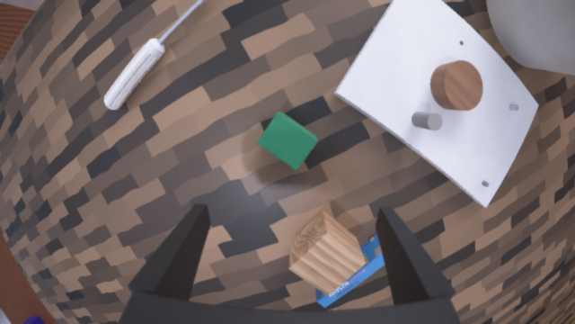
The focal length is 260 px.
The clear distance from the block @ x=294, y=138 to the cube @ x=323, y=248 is 49 millimetres.
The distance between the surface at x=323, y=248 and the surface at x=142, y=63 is 211 millimetres.
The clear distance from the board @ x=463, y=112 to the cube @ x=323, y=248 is 87 millimetres.
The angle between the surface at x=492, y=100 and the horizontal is 0 deg.
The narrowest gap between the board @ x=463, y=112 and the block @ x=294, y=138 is 36 millimetres.
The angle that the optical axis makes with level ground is 77 deg.
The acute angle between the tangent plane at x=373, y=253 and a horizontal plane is 89 deg.
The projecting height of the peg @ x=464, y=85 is 23 millimetres.
